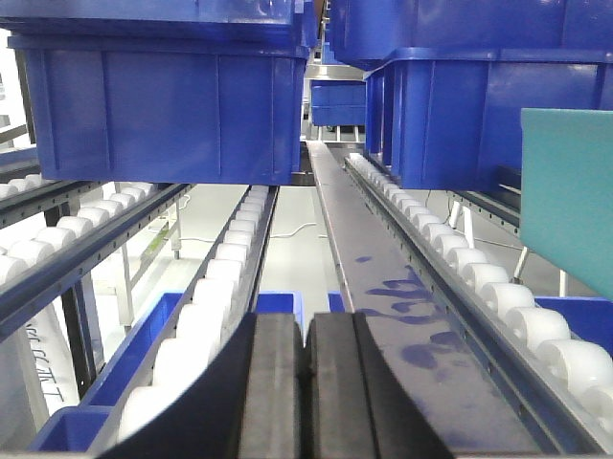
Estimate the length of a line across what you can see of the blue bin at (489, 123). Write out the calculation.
Actual size ≈ 16.3 cm
Opposite edges: (489, 189), (490, 51)
Size in the image = √((490 - 489)² + (189 - 51)²) = 138 px
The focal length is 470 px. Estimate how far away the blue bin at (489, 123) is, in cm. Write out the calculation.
Distance from the camera = focal length · actual size / size in the image = 470 · 16.3 / 138 = 55.5 cm
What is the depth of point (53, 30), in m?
0.512
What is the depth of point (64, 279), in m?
0.364
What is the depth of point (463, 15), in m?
0.660
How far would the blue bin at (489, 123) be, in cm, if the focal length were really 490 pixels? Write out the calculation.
Distance from the camera = focal length · actual size / size in the image = 490 · 16.3 / 138 = 57.9 cm
